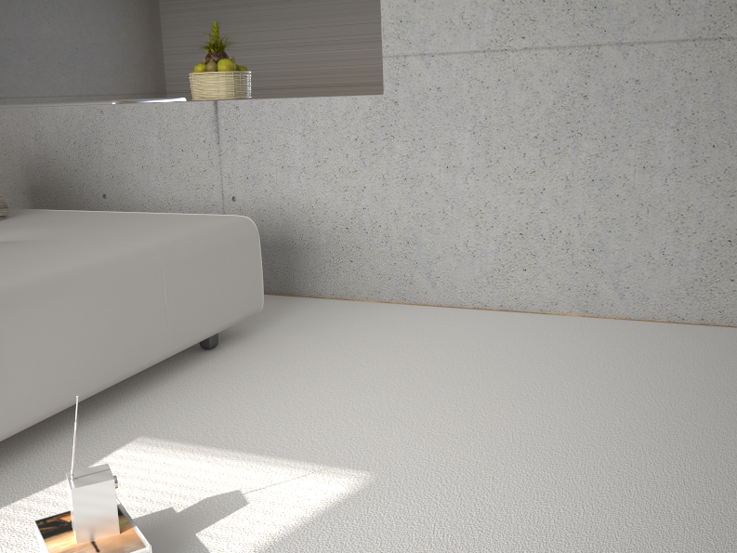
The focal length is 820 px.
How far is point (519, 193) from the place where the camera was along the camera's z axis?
3.69 meters

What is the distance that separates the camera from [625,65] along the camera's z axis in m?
3.39

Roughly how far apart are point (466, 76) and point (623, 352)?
1403mm

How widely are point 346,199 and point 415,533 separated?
231 cm

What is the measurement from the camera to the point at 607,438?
243 centimetres

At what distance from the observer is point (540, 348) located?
3265mm

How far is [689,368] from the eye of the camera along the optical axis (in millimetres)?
2977

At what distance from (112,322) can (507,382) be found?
137 centimetres

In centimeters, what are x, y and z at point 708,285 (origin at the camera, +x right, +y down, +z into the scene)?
(144, 4, 345)

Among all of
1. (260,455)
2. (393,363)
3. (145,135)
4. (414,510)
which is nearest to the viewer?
(414,510)

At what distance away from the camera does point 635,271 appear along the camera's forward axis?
140 inches

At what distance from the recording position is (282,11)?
27.6 feet

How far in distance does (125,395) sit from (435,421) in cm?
113

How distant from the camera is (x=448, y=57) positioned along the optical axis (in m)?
3.68

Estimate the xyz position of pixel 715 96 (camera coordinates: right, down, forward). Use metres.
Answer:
(1.41, -0.73, 3.28)

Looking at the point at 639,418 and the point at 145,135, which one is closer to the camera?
the point at 639,418

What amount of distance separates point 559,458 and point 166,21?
26.1 feet

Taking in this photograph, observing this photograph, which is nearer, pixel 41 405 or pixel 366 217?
pixel 41 405

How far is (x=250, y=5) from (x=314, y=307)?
5502mm

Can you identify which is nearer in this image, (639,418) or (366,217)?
(639,418)

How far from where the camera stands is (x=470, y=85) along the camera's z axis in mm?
3670

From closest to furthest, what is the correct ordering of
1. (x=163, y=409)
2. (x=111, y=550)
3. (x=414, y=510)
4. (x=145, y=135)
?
1. (x=111, y=550)
2. (x=414, y=510)
3. (x=163, y=409)
4. (x=145, y=135)

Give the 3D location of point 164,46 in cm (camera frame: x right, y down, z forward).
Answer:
(-226, -257, 907)
